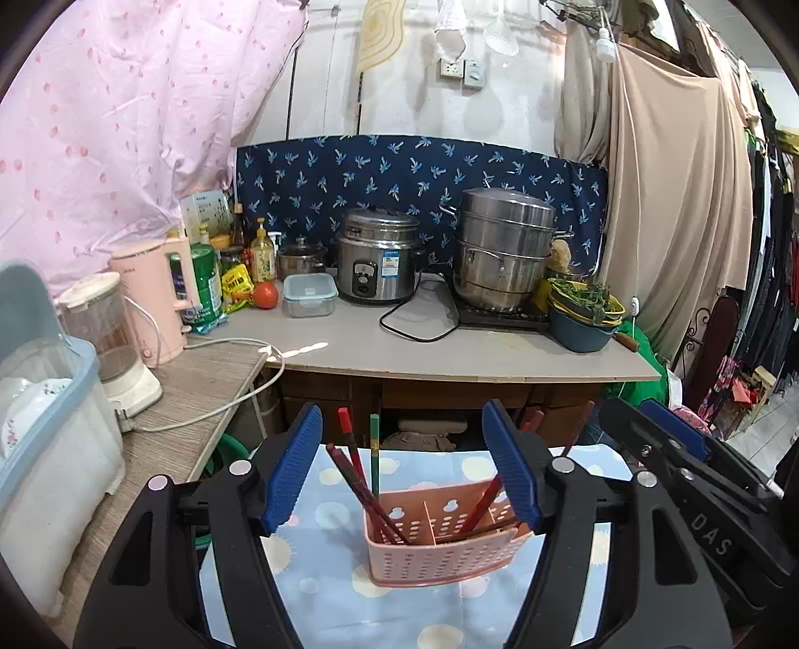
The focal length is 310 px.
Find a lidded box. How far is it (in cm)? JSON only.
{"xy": [308, 294], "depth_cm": 78.3}
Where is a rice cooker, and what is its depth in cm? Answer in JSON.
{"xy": [377, 259], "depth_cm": 82.1}
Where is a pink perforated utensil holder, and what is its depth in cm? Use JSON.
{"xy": [440, 554], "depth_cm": 22.1}
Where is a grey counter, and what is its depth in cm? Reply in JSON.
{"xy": [450, 349], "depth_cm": 71.9}
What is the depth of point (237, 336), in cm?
67.8
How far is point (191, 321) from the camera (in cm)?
64.2
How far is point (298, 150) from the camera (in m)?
0.93
